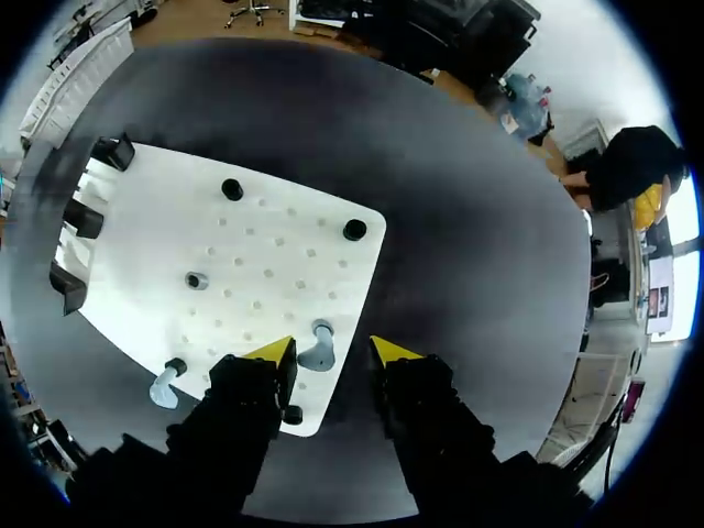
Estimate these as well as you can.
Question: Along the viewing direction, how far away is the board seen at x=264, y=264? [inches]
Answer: About 5.3 in.

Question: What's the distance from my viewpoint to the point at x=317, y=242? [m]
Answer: About 0.141 m.

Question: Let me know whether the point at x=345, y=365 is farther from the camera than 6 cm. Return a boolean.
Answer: True

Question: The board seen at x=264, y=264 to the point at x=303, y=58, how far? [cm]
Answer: About 21.1 cm.

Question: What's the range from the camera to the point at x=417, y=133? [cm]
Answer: About 17.3 cm.

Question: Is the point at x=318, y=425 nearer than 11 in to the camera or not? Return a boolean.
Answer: True

